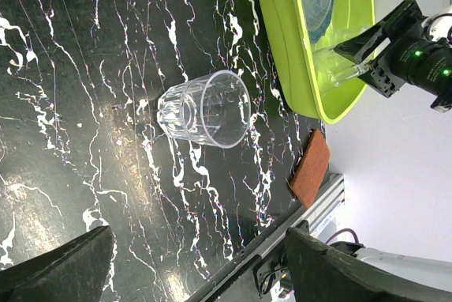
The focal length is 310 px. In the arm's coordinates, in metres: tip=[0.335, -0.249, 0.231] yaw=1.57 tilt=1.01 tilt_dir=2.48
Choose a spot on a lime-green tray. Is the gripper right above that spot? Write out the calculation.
Lime-green tray: pixel (284, 17)
Going straight down, the gripper lands at: (44, 189)
Error right in the picture ≈ 0.326 m
Error up in the picture ≈ 0.237 m
Picture right, in the arm's axes = (cos(yaw), sin(yaw)) = (cos(1.57), sin(1.57)) = (0.001, 1.000)
Picture up, in the arm's axes = (-sin(yaw), cos(yaw)) = (-1.000, 0.001)
Move = error right × picture right + error up × picture up = 0.326 × (0.001, 1.000) + 0.237 × (-1.000, 0.001) = (-0.237, 0.326) m
New position = tip + move = (0.335, -0.249) + (-0.237, 0.326) = (0.098, 0.077) m
Distance to move = √((-0.237)² + 0.326²) = 0.403 m
Lined up (within 0.02 m)? 0.403 ≥ 0.02, so no
